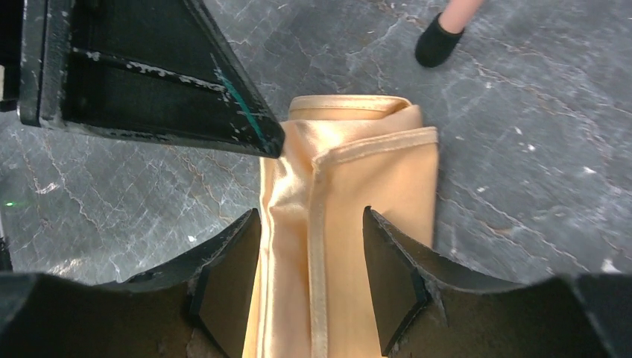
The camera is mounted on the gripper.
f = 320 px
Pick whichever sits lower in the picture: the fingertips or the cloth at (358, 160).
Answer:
The fingertips
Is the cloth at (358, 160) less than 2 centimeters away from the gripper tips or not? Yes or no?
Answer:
No
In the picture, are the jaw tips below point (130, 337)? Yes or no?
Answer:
No
